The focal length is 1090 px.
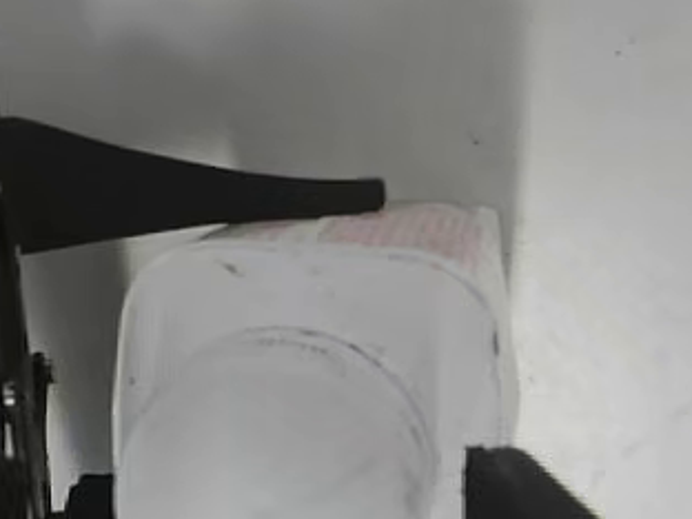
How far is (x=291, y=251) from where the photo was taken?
0.481 feet

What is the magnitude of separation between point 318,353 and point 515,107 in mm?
118

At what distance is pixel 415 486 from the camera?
4.86 inches

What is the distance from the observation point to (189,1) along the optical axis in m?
0.235

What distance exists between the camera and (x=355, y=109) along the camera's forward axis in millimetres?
235

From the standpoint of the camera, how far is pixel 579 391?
0.239 metres

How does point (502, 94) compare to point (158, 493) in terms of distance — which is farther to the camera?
point (502, 94)

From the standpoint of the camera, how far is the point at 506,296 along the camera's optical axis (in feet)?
0.765

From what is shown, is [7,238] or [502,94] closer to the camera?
[7,238]

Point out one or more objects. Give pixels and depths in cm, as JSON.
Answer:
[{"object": "bottle", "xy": [307, 322], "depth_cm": 13.9}, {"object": "cap", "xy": [278, 489], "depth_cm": 12.1}]

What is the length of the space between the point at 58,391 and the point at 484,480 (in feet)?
0.559

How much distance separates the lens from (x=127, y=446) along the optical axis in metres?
0.124

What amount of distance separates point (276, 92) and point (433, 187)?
0.130ft

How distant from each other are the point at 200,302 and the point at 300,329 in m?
0.017

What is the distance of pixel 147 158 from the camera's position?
7.09 inches

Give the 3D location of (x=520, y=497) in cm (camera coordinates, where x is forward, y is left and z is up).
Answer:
(10.5, -1.6, -2.3)

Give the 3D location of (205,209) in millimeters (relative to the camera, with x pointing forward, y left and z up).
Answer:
(181, 24, 8)

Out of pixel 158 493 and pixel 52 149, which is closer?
pixel 158 493
